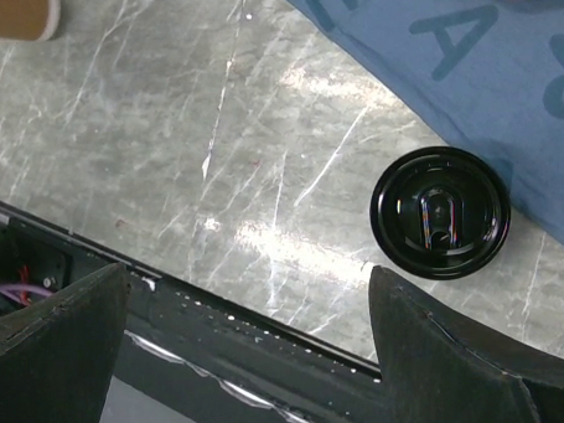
Which direction, left or right, would a camera pan that heads toward the black lid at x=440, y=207?
right
Suppose two copies of the black lid slid sideways at the same speed in opposite directions. Which way, right or left, is the one that exits the photo last going?
left
